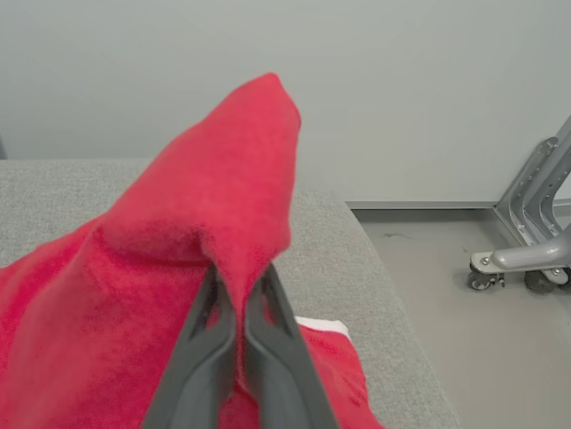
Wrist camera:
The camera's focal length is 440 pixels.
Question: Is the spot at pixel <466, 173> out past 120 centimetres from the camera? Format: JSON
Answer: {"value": false}

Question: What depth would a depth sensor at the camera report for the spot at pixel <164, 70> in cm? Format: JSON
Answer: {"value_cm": 60.0}

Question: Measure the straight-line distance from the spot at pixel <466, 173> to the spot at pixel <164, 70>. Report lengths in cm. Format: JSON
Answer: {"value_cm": 64.9}

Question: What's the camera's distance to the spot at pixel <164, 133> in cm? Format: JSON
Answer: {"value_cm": 67.9}

